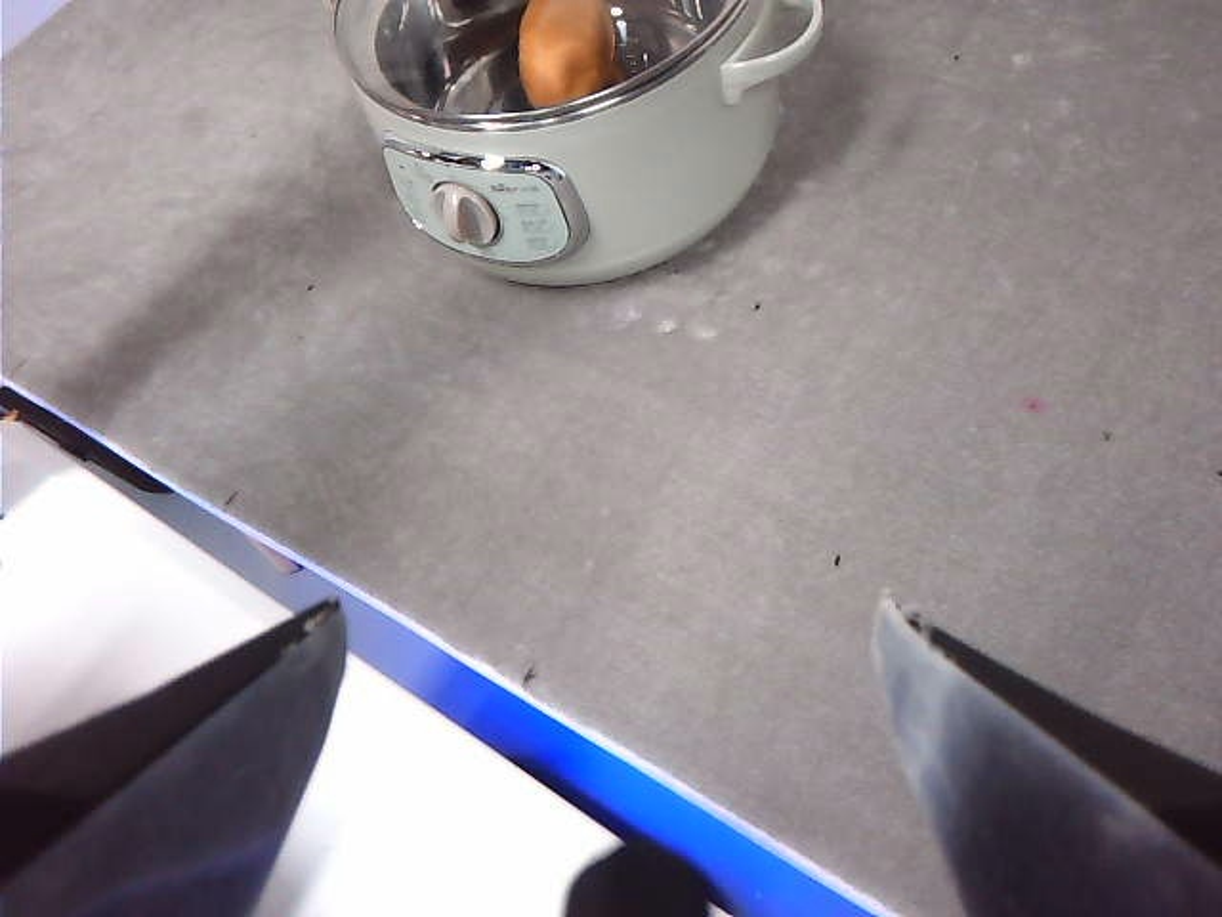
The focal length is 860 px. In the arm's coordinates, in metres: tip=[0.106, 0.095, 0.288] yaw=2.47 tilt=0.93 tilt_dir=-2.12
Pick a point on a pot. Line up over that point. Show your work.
Pot: pixel (650, 172)
Going straight down, the gripper lands at: (723, 857)
Error right in the image ≈ -0.018 m
Error up in the image ≈ 0.319 m
Image right, in the arm's axes = (cos(yaw), sin(yaw)) = (cos(2.47), sin(2.47)) = (-0.783, 0.622)
Image up, in the arm's axes = (-sin(yaw), cos(yaw)) = (-0.622, -0.783)
Move = error right × image right + error up × image up = -0.018 × (-0.783, 0.622) + 0.319 × (-0.622, -0.783) = (-0.184, -0.261) m
Target = tip + move = (0.106, 0.095) + (-0.184, -0.261) = (-0.078, -0.166) m
Length of the move = √((-0.184)² + (-0.261)²) = 0.319 m
Lined up before moving (within 0.02 m)? 0.319 ≥ 0.02, so no
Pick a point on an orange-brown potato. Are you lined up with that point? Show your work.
Orange-brown potato: pixel (568, 48)
Going straight down, the gripper lands at: (723, 857)
Error right in the image ≈ -0.063 m
Error up in the image ≈ 0.410 m
Image right, in the arm's axes = (cos(yaw), sin(yaw)) = (cos(2.47), sin(2.47)) = (-0.783, 0.622)
Image up, in the arm's axes = (-sin(yaw), cos(yaw)) = (-0.622, -0.783)
Move = error right × image right + error up × image up = -0.063 × (-0.783, 0.622) + 0.410 × (-0.622, -0.783) = (-0.206, -0.360) m
Target = tip + move = (0.106, 0.095) + (-0.206, -0.360) = (-0.100, -0.265) m
Length of the move = √((-0.206)² + (-0.360)²) = 0.415 m
Lined up (within 0.02 m)? 0.415 ≥ 0.02, so no
